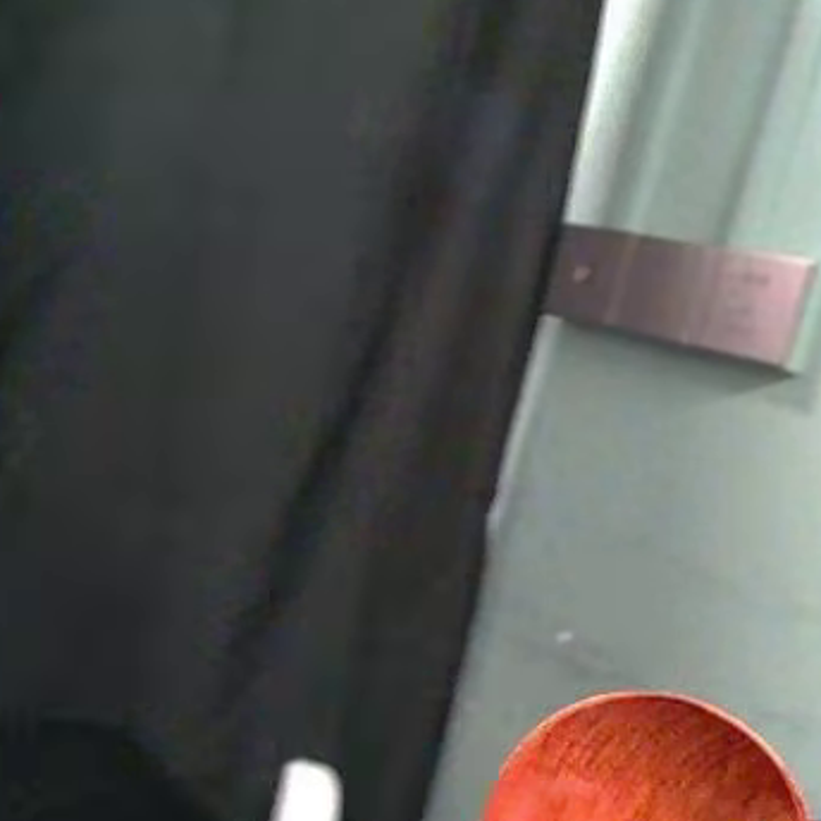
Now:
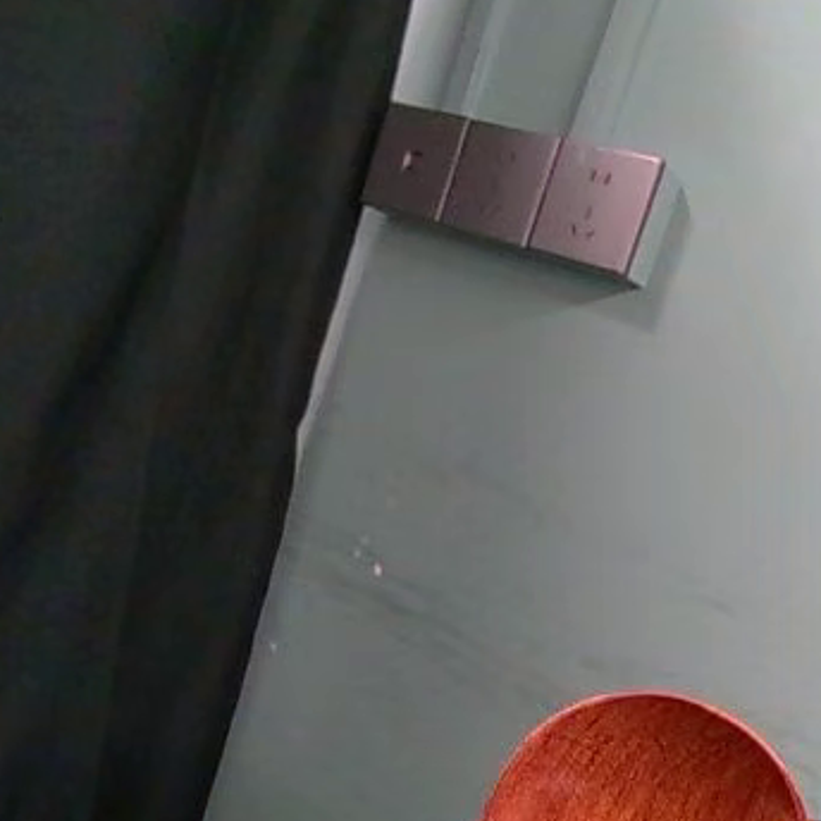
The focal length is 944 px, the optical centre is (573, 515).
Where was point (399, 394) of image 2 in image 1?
[579, 479]
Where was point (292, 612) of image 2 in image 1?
[487, 675]
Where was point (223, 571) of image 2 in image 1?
[428, 640]
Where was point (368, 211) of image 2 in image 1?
[549, 319]
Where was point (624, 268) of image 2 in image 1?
[781, 359]
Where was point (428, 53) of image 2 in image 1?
[597, 179]
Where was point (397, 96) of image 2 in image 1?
[570, 217]
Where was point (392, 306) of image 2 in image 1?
[570, 400]
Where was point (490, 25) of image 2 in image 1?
[650, 149]
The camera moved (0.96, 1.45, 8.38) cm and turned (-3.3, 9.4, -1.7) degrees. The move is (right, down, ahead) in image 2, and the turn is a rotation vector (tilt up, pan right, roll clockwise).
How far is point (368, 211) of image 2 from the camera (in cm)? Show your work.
Same point in image 1: (549, 319)
Lens distortion: small
Corrected for the turn = (549, 319) rotated by (3.3, -9.4, 1.7) degrees = (397, 254)
Parallax in y = 254 − 211 = 43 px
Pixels from centre = 254 − 515 = -261 px
Depth = (focal length × move down − pixels from centre × move ahead) / parallax = (944 × 1.45 − (-261) × 8.38) / 43 = (1368.8 − (-2187.18)) / 43 = 3555.98 / 43 = 82.7 cm
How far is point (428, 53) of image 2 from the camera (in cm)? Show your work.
Same point in image 1: (597, 179)
Lens distortion: small
Corrected for the turn = (597, 179) rotated by (3.3, -9.4, 1.7) degrees = (451, 112)
Parallax in y = 112 − 53 = 59 px
Pixels from centre = 112 − 515 = -403 px
Depth = (focal length × move down − pixels from centre × move ahead) / parallax = (944 × 1.45 − (-403) × 8.38) / 59 = (1368.8 − (-3377.14)) / 59 = 4745.94 / 59 = 80.4 cm
